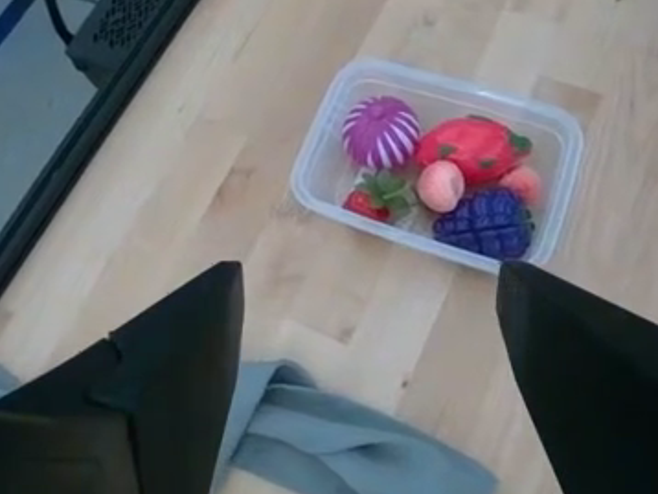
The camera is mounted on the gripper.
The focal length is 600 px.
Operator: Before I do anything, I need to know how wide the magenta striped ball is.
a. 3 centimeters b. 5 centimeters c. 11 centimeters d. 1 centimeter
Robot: b
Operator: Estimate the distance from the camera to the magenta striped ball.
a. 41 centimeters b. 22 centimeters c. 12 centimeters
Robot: a
